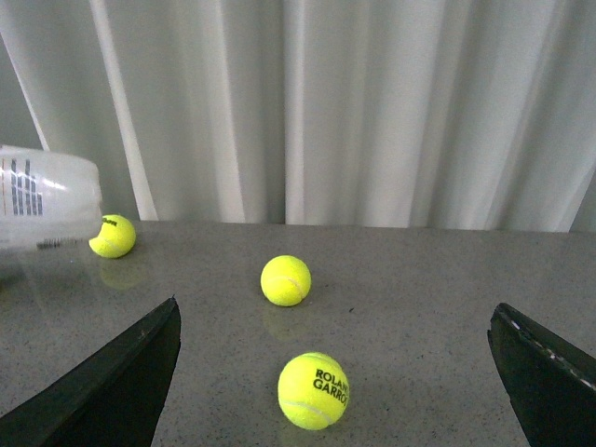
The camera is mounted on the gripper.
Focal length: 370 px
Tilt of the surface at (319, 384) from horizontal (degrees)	40
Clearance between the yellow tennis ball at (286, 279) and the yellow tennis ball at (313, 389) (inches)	5
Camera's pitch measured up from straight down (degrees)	61
